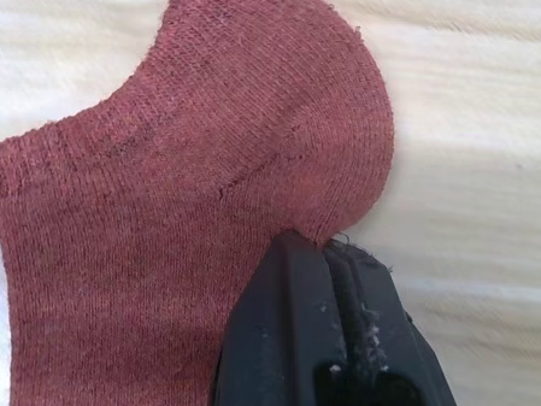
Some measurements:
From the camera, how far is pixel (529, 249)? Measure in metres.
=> approx. 0.113 metres
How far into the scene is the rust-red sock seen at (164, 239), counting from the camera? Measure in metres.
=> approx. 0.098 metres
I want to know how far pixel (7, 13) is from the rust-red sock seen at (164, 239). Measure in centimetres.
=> approx. 7.0 centimetres
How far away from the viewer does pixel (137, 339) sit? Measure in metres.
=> approx. 0.094 metres
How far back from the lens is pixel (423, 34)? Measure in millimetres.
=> approx. 122 millimetres
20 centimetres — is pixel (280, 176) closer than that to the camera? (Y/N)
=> Y
